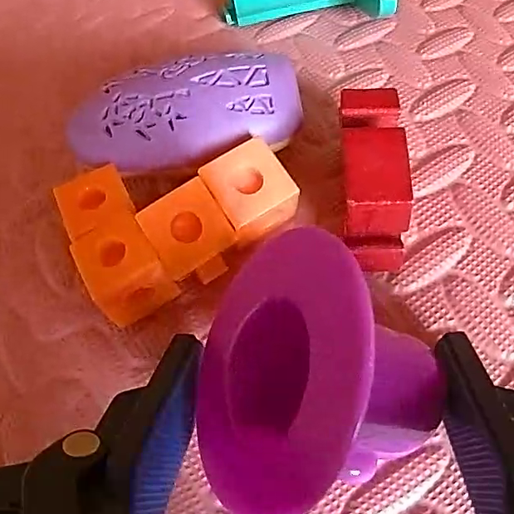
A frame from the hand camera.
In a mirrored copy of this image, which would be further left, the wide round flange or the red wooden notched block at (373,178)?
The red wooden notched block.

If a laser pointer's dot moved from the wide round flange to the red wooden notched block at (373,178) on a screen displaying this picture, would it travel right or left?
Right.

